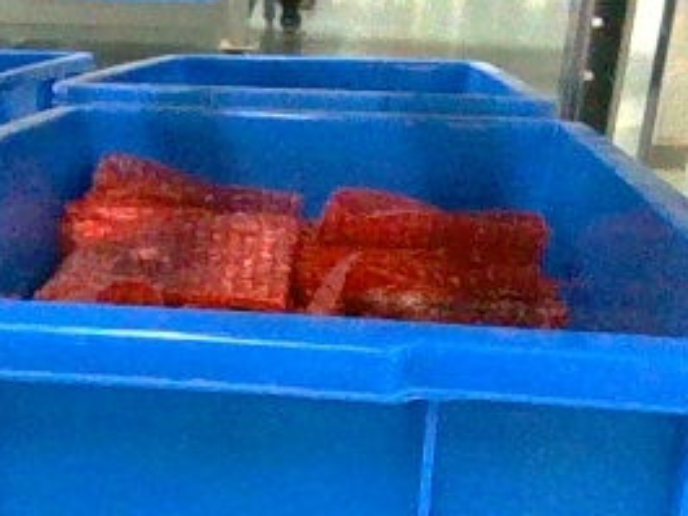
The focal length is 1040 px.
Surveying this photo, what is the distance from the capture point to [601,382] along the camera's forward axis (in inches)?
10.05

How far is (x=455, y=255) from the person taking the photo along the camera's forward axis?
2.046ft

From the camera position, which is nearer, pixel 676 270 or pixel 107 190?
pixel 676 270

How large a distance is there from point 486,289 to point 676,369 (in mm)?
350

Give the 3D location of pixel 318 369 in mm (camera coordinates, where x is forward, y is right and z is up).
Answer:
(254, -7, -28)

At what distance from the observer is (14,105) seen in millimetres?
929

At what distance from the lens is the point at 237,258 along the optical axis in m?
0.596

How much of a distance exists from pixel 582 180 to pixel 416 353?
0.366 metres

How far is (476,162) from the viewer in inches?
28.17

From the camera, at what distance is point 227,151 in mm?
720

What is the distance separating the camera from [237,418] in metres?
0.260

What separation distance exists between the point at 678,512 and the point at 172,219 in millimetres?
435

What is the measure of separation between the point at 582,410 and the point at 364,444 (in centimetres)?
5.5

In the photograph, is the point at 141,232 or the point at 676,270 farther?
the point at 141,232

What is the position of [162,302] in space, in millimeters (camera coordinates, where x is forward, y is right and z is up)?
(514, -90, -22)

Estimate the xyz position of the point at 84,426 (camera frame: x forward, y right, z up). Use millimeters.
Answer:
(263, -67, -44)

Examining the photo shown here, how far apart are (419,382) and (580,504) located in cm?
5.6

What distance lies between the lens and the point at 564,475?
0.266 m

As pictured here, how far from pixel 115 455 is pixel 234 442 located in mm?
32

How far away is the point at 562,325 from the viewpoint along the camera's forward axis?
0.583m
